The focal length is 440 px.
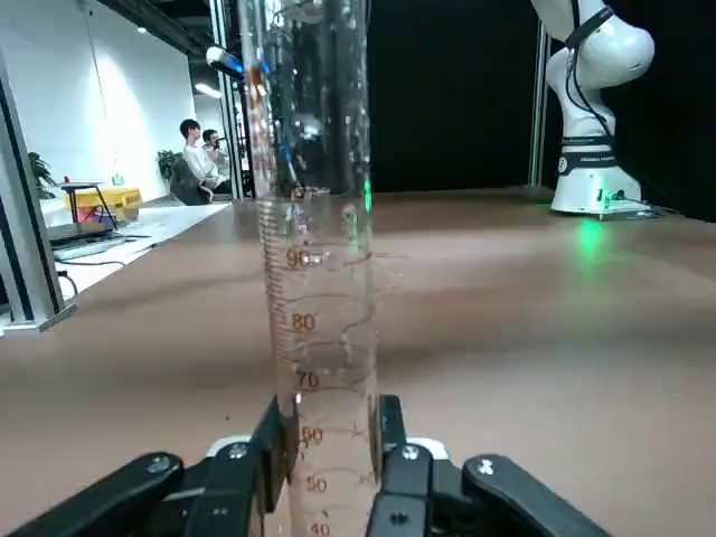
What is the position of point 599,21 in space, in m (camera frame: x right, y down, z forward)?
(0.503, -0.533, 0.905)

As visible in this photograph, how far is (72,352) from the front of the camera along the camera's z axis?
44.2 cm

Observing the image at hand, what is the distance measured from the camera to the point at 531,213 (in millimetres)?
1096

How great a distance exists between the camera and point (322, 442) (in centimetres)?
12.1

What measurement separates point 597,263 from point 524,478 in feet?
2.132

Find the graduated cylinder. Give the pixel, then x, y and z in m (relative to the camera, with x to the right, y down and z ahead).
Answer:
[317,256], at (-0.011, -0.004, 0.109)

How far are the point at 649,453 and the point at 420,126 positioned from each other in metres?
1.535

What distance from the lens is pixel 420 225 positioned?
1.003 metres

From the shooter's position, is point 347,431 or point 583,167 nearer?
point 347,431

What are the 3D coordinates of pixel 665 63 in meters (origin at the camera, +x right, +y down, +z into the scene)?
(0.667, -0.462, 0.940)

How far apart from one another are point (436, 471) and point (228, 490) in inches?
1.96

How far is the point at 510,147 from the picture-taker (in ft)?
5.542

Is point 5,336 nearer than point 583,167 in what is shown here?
Yes

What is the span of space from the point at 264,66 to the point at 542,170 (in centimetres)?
179.0

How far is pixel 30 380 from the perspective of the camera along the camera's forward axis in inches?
15.45

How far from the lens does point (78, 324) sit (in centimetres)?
51.5

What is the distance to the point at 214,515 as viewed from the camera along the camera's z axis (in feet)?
0.256
